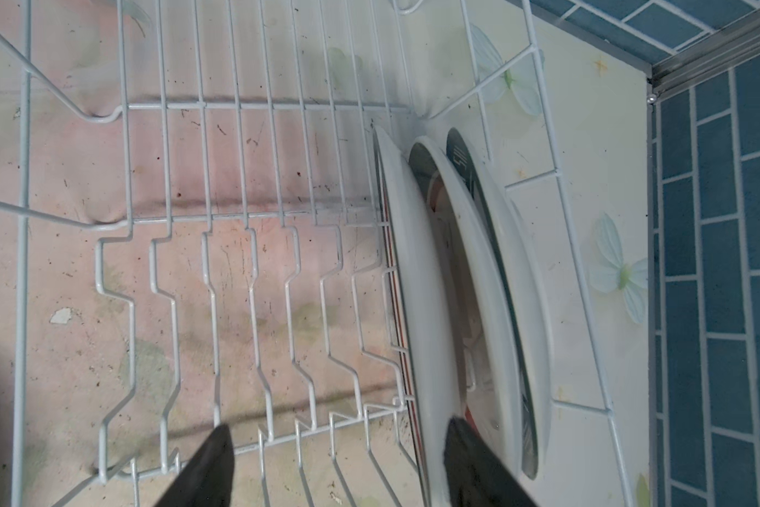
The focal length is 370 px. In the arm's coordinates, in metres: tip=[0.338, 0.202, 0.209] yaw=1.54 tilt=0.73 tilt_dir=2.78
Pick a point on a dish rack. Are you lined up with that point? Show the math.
Dish rack: pixel (343, 208)
Where the gripper would land if it went straight down: (260, 360)
Error right in the image ~ 0.065 m
Error up in the image ~ 0.112 m
Image right, in the arm's axes = (cos(yaw), sin(yaw)) = (cos(1.54), sin(1.54)) = (0.031, 1.000)
Image up, in the arm's axes = (-sin(yaw), cos(yaw)) = (-1.000, 0.031)
Move = error right * image right + error up * image up = 0.065 * (0.031, 1.000) + 0.112 * (-1.000, 0.031) = (-0.110, 0.068) m
Target = tip + move = (0.338, 0.202) + (-0.110, 0.068) = (0.228, 0.270) m
Distance to move = sqrt((-0.110)**2 + 0.068**2) = 0.129 m
Lined up (within 0.02 m)? 0.129 >= 0.02, so no
